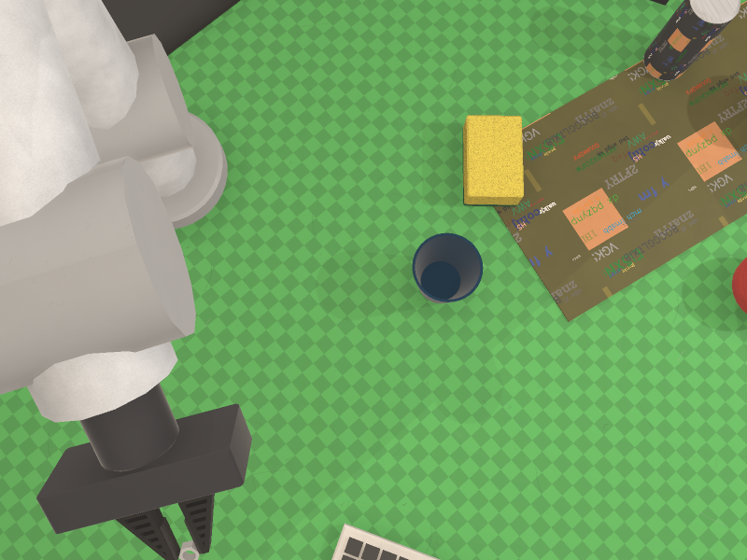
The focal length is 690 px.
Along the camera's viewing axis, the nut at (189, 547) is 18.1 inches out.
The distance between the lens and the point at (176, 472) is 16.2 inches.
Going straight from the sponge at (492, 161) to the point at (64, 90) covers 20.3 inches.
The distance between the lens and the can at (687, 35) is 29.7 inches.
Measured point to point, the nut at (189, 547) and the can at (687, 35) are 27.9 inches apart.
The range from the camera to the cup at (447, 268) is 31.5 inches.
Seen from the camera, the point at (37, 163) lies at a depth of 13.8 inches.
